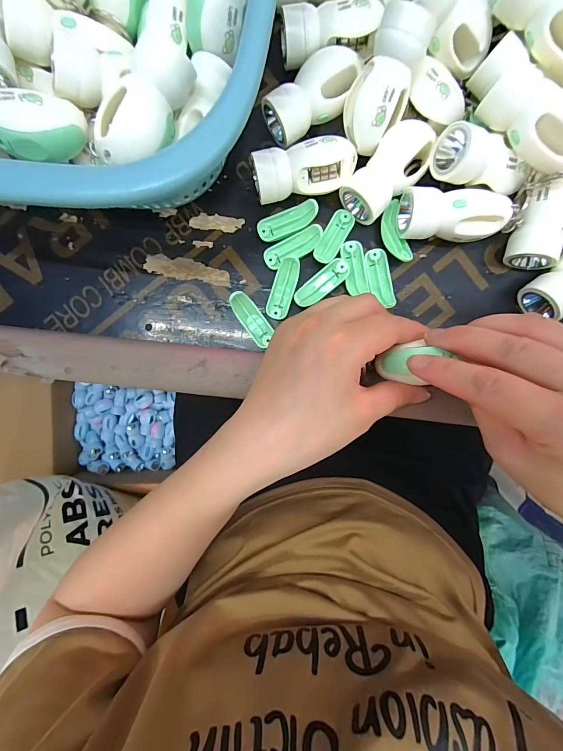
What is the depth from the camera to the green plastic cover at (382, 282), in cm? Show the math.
Edges: (373, 248), (386, 308)
True size across the view ≈ 4.1 cm
Apparent size = √((386 - 373)² + (308 - 248)²) = 61 px
Focal length ≈ 340 px
Depth = focal length · true size / apparent size = 340 · 4.1 / 61 = 22.9 cm
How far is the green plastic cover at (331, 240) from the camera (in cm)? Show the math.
Edges: (348, 212), (318, 262)
True size across the view ≈ 4.0 cm
Apparent size = √((348 - 318)² + (262 - 212)²) = 58 px
Depth = focal length · true size / apparent size = 340 · 4.0 / 58 = 23.4 cm
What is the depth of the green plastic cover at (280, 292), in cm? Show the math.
Edges: (293, 257), (273, 320)
True size across the view ≈ 4.4 cm
Apparent size = √((293 - 273)² + (320 - 257)²) = 66 px
Depth = focal length · true size / apparent size = 340 · 4.4 / 66 = 22.7 cm
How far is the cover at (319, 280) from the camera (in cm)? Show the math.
Edges: (297, 305), (347, 262)
True size across the view ≈ 4.4 cm
Apparent size = √((347 - 297)² + (305 - 262)²) = 66 px
Depth = focal length · true size / apparent size = 340 · 4.4 / 66 = 22.7 cm
